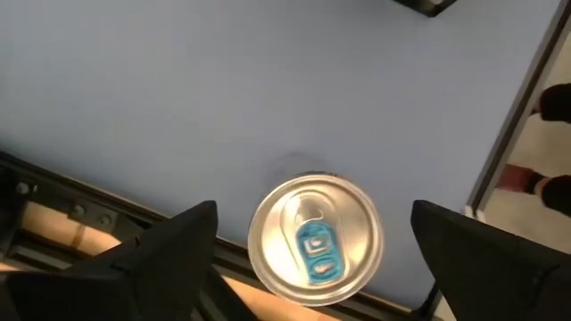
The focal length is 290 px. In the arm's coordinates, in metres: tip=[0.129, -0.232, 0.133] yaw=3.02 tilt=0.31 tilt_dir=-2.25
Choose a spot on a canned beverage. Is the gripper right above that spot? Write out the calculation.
Canned beverage: at (314, 240)
Spot straight below the gripper: (273, 172)
Gap right in the image ≈ 0.005 m
Gap up in the image ≈ -0.018 m
Image right, in the arm's axes = (cos(yaw), sin(yaw)) = (cos(3.02), sin(3.02)) = (-0.993, 0.121)
Image up, in the arm's axes = (-sin(yaw), cos(yaw)) = (-0.121, -0.993)
Move = gap right * image right + gap up * image up = 0.005 * (-0.993, 0.121) + (-0.018) * (-0.121, -0.993) = (-0.003, 0.018) m
Goal = tip + move = (0.129, -0.232) + (-0.003, 0.018) = (0.126, -0.214) m
Length of the move = sqrt((-0.003)^2 + 0.018^2) = 0.018 m
Lined up (within 0.02 m)? 0.018 < 0.02, so yes
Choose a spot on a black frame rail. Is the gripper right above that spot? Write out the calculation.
Black frame rail: at (89, 214)
Spot straight below the gripper: (273, 172)
Gap right in the image ≈ -0.141 m
Gap up in the image ≈ -0.029 m
Image right, in the arm's axes = (cos(yaw), sin(yaw)) = (cos(3.02), sin(3.02)) = (-0.993, 0.121)
Image up, in the arm's axes = (-sin(yaw), cos(yaw)) = (-0.121, -0.993)
Move = gap right * image right + gap up * image up = -0.141 * (-0.993, 0.121) + (-0.029) * (-0.121, -0.993) = (0.144, 0.012) m
Goal = tip + move = (0.129, -0.232) + (0.144, 0.012) = (0.273, -0.220) m
Length of the move = sqrt(0.144^2 + 0.012^2) = 0.144 m
Lined up (within 0.02 m)? 0.144 >= 0.02, so no
